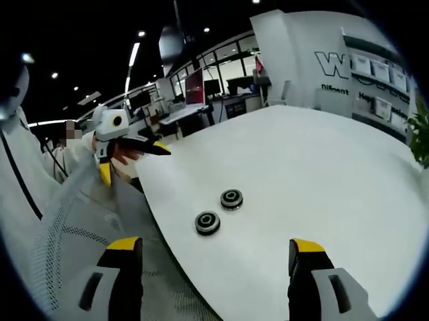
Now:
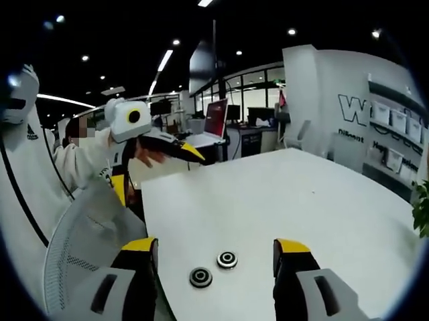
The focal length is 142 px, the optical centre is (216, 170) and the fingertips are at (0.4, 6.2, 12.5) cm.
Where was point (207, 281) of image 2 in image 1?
[215, 225]
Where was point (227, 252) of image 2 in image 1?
[230, 190]
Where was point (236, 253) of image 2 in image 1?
[239, 190]
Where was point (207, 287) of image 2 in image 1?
[215, 233]
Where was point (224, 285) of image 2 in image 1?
[234, 226]
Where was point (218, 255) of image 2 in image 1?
[221, 195]
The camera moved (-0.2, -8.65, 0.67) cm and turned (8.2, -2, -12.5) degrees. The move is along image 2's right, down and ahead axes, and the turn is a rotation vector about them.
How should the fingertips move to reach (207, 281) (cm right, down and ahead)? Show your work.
Same point in image 1: (215, 225)
Lens distortion: too large to triangulate
Depth ≈ 20.0 cm
Right of the camera ≈ -1.5 cm
Down from the camera ≈ 20.3 cm
Offset = (right, down, depth) - fingertips = (-1.5, 20.3, 20.0) - (0.4, 6.2, 12.5) = (-1.9, 14.1, 7.5) cm
If I closed now, would that point be between the fingertips? no
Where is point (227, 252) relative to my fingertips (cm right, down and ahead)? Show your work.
Same point in image 1: (230, 190)
Lens distortion: too large to triangulate
Depth ≈ 26.3 cm
Right of the camera ≈ 2.4 cm
Down from the camera ≈ 17.2 cm
Offset = (right, down, depth) - fingertips = (2.4, 17.2, 26.3) - (0.4, 6.2, 12.5) = (2.0, 11.0, 13.8) cm
If I closed now, would that point be between the fingertips? no
